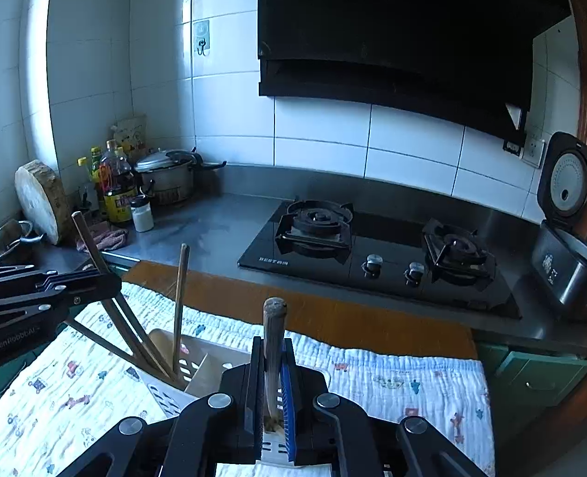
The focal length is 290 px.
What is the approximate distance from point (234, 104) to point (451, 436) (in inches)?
43.64

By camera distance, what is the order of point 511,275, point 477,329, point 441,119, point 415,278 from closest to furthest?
point 477,329 → point 415,278 → point 511,275 → point 441,119

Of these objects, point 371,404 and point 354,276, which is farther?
point 354,276

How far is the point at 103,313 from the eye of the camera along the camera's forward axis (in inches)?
18.38

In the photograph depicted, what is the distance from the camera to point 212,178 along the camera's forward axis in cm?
108.1

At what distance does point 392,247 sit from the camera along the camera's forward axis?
78.8 centimetres

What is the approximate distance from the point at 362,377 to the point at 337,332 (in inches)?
4.18

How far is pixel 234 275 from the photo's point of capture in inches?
24.94

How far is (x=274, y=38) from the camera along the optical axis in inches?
28.76

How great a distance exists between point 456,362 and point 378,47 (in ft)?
2.687

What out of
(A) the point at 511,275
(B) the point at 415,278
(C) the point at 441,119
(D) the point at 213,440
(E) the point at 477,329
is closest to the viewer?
(D) the point at 213,440

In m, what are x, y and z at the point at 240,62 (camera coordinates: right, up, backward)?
(-0.173, 0.639, -0.874)

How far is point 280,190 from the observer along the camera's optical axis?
104.6cm

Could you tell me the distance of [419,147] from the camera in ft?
2.865

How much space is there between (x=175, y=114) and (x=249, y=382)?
1186 millimetres

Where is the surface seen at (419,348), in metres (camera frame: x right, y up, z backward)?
(0.230, -0.188, -0.449)

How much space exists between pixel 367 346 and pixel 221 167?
2.587 feet

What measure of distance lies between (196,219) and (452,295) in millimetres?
780

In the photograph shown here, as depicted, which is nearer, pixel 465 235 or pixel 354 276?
pixel 354 276

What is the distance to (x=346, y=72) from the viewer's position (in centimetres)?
77.2

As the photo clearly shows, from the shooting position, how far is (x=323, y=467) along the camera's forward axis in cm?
26.1

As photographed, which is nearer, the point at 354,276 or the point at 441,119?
the point at 354,276

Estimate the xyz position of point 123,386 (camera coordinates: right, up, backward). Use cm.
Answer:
(-25.8, -22.1, -33.6)
